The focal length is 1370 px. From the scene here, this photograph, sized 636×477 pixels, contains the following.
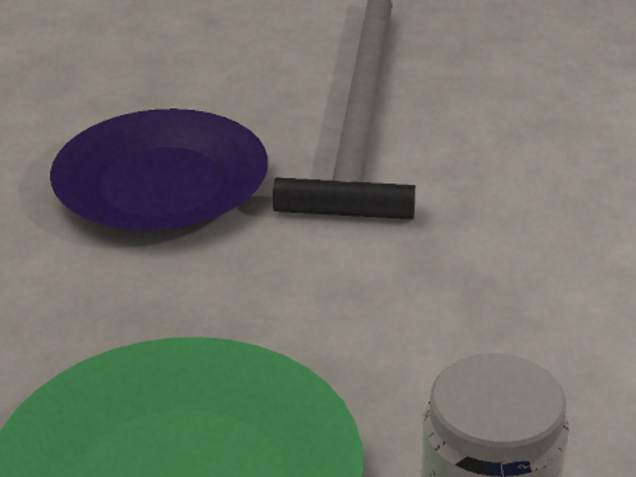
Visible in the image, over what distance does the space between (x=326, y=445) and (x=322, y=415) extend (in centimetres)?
2.5

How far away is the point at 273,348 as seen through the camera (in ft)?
3.123

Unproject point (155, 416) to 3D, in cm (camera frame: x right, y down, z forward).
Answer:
(-10.6, 11.6, 89.4)

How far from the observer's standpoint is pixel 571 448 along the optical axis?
869 millimetres

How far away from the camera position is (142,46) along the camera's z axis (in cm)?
130.0

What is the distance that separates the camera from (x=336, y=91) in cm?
122.9

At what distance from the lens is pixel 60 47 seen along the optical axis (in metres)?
1.300

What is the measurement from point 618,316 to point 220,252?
0.300 meters

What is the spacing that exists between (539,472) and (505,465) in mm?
19

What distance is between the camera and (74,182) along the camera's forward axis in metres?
1.097

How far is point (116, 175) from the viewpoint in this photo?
111.9cm

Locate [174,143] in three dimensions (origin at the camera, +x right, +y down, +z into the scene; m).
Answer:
(-0.120, -0.079, 1.153)

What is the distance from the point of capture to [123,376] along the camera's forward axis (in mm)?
908

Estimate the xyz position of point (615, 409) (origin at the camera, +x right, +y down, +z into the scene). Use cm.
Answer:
(19.6, 11.3, 89.7)

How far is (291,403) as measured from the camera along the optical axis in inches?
34.90
